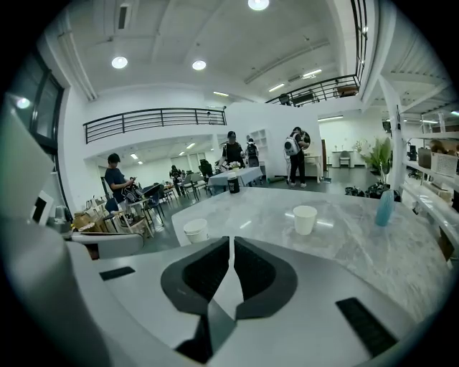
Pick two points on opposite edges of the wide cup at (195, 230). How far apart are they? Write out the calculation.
True size ≈ 6.6 cm
Edge pixels: (184, 233), (207, 228)
Size in the image = √((207 - 184)² + (233 - 228)²) = 24 px
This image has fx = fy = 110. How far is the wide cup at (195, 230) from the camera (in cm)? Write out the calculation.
Distance = focal length × true size / size in the image = 110 × 6.6 / 24 = 30.2 cm
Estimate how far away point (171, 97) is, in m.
3.613
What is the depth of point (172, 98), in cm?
366.3
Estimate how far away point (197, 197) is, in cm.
334.1
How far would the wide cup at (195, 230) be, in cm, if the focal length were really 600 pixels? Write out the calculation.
Distance = focal length × true size / size in the image = 600 × 6.6 / 24 = 165.0 cm
